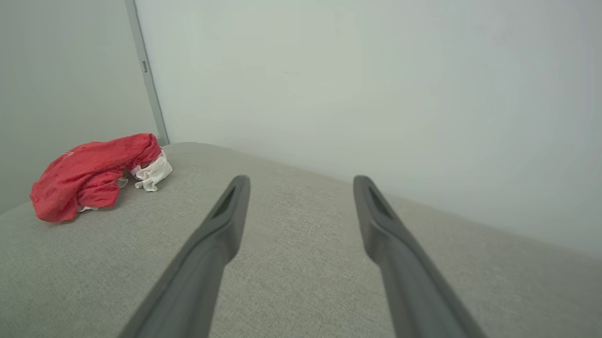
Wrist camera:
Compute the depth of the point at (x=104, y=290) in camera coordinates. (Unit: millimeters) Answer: 277 millimeters
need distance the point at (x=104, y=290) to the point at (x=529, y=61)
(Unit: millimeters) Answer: 664 millimeters
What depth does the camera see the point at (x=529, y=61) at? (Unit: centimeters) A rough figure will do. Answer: 40 centimeters
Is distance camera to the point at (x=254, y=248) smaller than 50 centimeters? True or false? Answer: True
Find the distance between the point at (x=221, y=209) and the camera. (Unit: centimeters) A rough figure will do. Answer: 9 centimeters
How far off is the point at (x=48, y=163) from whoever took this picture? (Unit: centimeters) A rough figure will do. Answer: 73 centimeters
